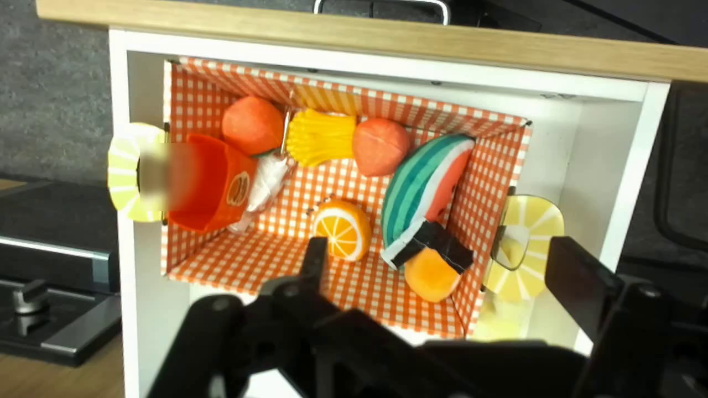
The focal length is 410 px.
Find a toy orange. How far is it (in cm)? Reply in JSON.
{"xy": [251, 123], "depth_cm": 35.0}
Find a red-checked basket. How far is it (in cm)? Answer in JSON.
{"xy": [229, 261], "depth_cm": 37.1}
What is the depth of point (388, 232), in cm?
35.9
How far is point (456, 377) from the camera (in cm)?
7.5
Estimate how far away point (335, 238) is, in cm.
38.3
